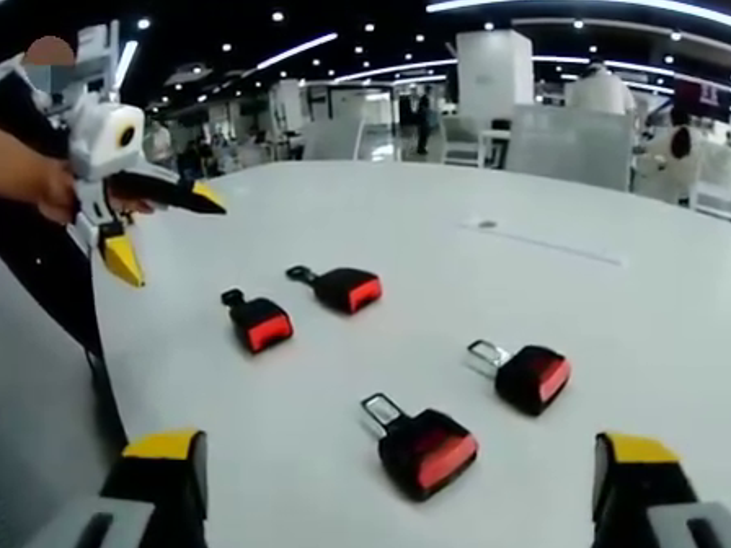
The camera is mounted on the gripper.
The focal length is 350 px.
Query: Checking: how far is point <281, 131> from my camera right now? Tell me briefly.
Result: Estimated at 575.3 centimetres.
Query: Give the depth of point <490, 442> relative to the camera. Tell me briefly.
Result: About 20.2 centimetres.
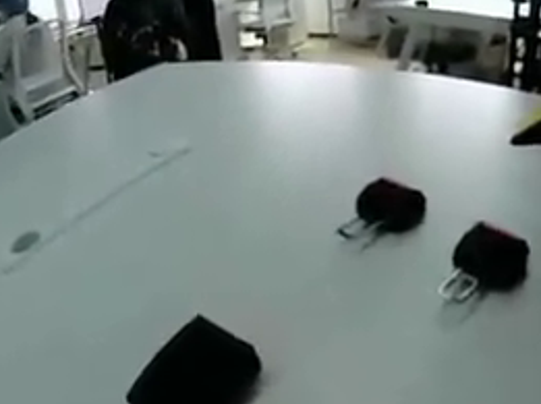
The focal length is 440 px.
Query: Checking: how far is point <504, 274> from my camera right now? Tell me briefly.
Result: Estimated at 28.2 centimetres.
Query: Give the depth of point <320, 46> relative to the camera. Tell me briefly.
Result: About 424.6 centimetres.
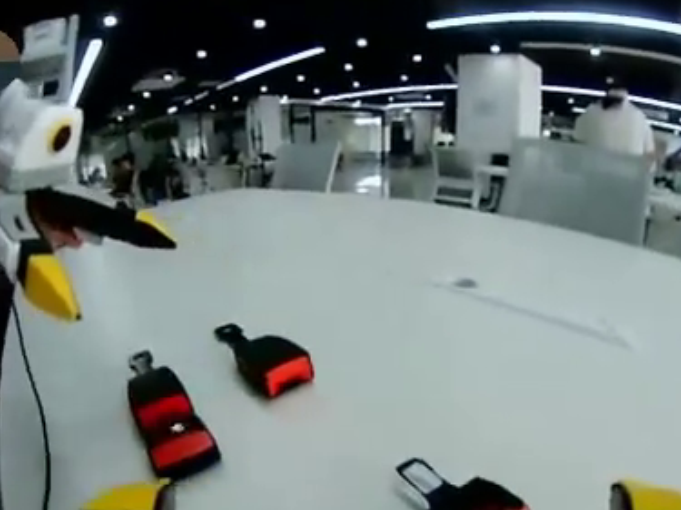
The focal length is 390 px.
Query: Checking: how far is point <266, 447> from my camera right now? Tell me briefly.
Result: Estimated at 24.6 centimetres.
Query: Give the depth of point <365, 117> relative to the camera. Tell me briefly.
Result: About 637.6 centimetres.
